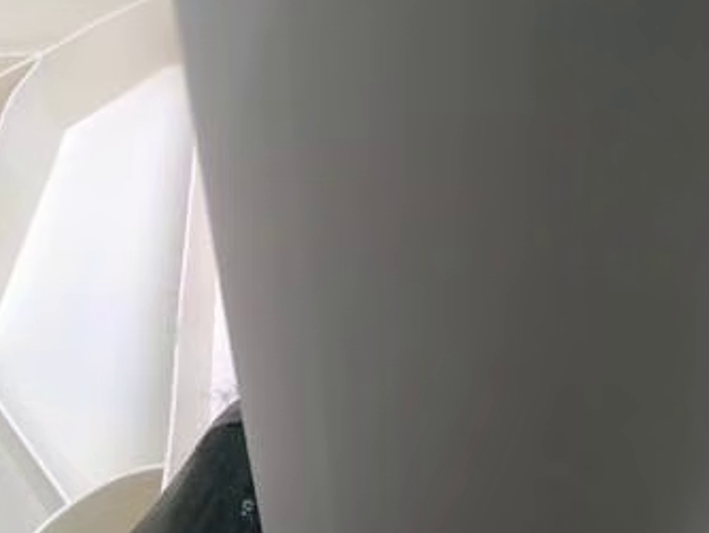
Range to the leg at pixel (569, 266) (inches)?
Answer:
1.9 in
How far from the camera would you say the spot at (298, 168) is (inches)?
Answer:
2.0 in
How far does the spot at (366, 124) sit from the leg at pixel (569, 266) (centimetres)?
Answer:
1.4 cm
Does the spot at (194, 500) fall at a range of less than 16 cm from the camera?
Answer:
yep
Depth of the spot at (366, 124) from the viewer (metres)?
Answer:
0.047 m
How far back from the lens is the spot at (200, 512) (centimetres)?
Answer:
6.4 cm
